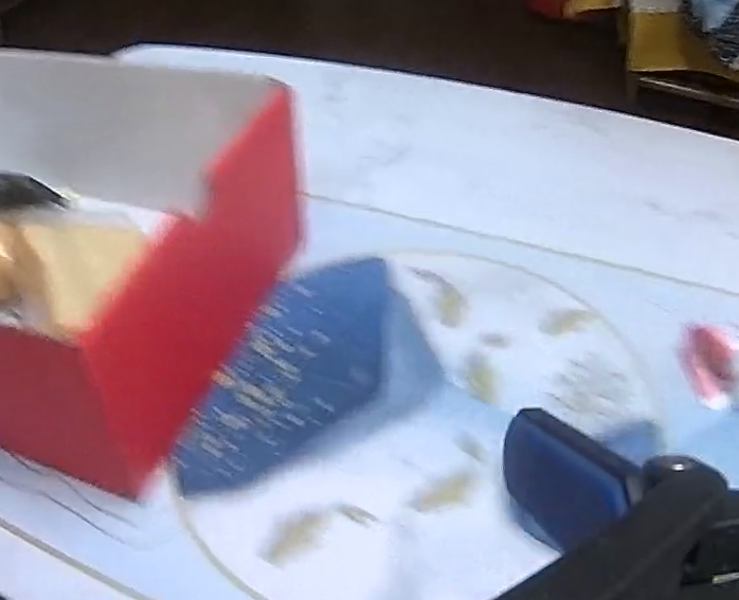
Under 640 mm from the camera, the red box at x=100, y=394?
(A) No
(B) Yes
(B) Yes
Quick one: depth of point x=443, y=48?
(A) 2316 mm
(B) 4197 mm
(A) 2316 mm
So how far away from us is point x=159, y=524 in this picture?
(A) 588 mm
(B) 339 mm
(B) 339 mm
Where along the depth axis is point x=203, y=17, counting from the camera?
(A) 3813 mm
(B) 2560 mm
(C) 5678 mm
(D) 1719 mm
(B) 2560 mm
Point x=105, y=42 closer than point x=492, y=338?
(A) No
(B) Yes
(A) No
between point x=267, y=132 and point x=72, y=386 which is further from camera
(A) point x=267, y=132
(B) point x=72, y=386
(A) point x=267, y=132
